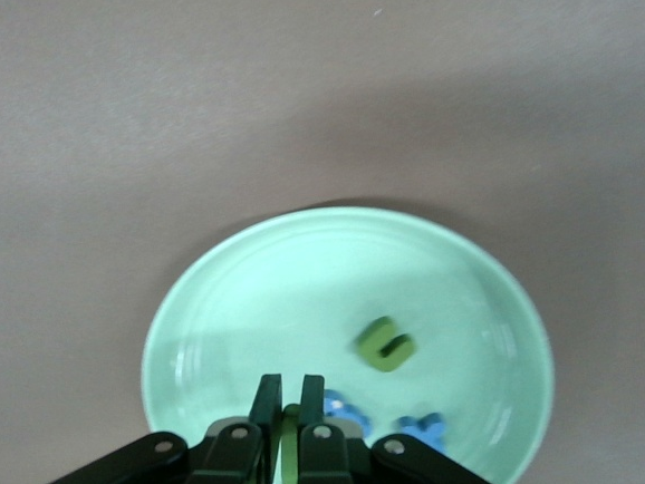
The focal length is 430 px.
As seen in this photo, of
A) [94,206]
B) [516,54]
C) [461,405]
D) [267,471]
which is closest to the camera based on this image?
[267,471]

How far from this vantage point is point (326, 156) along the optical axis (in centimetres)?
20.5

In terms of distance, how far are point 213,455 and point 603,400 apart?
231 millimetres

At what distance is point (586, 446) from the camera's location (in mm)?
249

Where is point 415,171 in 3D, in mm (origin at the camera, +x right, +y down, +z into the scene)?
(44, -34, 206)

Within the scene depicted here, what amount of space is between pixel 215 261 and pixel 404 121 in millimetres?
108

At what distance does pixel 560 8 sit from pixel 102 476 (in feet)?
0.77

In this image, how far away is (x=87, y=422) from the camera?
251 millimetres

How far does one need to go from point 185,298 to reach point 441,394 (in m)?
0.14

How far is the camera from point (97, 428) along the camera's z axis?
25.2cm

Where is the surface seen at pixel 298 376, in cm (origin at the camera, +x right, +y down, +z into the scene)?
(-1.3, 7.3, 23.4)

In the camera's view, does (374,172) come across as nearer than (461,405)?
Yes

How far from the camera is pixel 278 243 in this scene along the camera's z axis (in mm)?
209

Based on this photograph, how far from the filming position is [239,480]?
89 millimetres

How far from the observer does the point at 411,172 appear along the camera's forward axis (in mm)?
207

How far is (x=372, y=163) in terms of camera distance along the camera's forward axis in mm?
206

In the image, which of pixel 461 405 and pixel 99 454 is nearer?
pixel 461 405

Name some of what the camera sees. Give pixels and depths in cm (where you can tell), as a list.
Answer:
- green n-like letter (384, 344): 21.9 cm
- blue m-like letter (348, 408): 23.4 cm
- green plate (294, 282): 21.8 cm
- thin green letter (290, 454)
